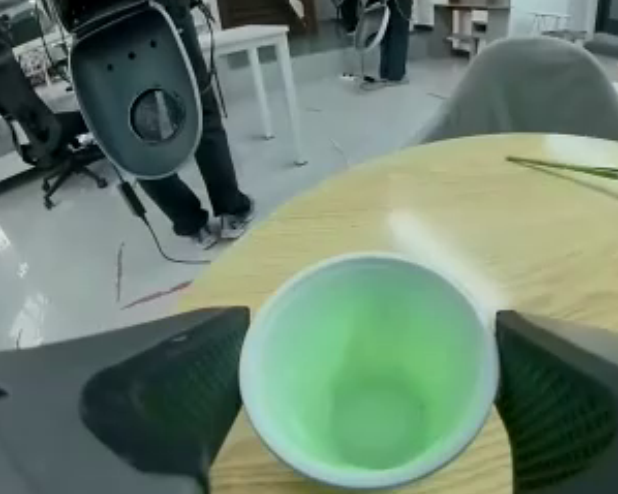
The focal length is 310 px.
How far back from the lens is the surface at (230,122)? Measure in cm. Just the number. 246
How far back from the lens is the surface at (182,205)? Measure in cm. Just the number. 131
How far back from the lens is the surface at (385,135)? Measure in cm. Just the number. 188
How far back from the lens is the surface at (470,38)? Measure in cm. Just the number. 267
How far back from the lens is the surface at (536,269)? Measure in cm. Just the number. 17
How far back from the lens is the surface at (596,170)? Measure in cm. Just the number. 20
